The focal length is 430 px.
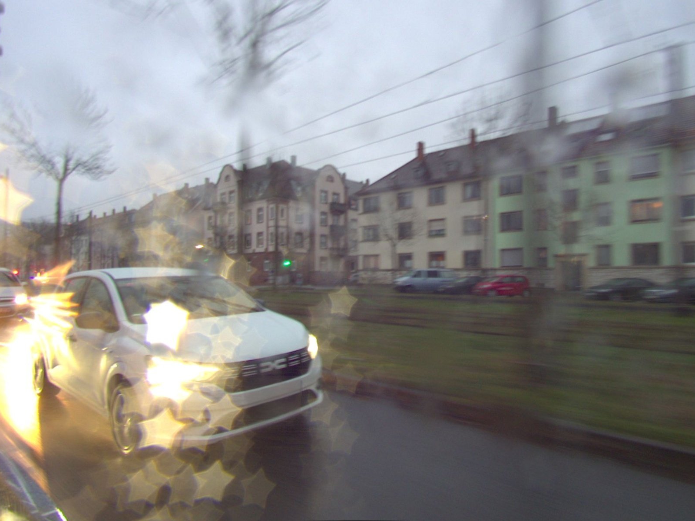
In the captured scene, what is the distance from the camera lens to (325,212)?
66125mm

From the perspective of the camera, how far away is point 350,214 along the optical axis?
231 ft

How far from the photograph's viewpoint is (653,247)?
34.5 m

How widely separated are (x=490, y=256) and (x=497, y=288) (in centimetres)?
1219

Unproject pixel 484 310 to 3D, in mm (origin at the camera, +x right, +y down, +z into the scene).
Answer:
(4906, 1722, 15341)

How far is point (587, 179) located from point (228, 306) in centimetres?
3509

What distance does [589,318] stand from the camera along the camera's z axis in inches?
481

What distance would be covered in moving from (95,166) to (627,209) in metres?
33.8

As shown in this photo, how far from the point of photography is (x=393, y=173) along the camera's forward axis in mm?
49621

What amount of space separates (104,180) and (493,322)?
53.3 ft

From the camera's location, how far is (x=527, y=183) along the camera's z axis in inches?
1433

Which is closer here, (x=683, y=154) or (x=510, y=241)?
(x=683, y=154)

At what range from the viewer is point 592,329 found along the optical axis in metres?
9.34

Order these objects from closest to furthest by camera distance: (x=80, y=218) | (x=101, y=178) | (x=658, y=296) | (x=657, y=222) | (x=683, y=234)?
(x=683, y=234), (x=101, y=178), (x=658, y=296), (x=657, y=222), (x=80, y=218)

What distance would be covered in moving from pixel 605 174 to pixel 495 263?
10.9m

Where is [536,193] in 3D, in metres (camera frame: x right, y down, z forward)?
(15.86, -5.43, 35.82)

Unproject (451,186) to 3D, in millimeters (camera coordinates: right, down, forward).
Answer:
(10033, -6938, 41364)

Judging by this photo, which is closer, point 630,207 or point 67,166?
point 67,166

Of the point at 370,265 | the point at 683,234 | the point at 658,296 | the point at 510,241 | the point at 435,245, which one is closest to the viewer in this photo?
the point at 683,234

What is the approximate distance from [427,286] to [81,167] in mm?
22156

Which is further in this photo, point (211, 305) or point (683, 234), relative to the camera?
point (683, 234)

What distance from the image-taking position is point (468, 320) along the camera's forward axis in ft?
38.2

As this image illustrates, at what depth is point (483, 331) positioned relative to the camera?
9178mm
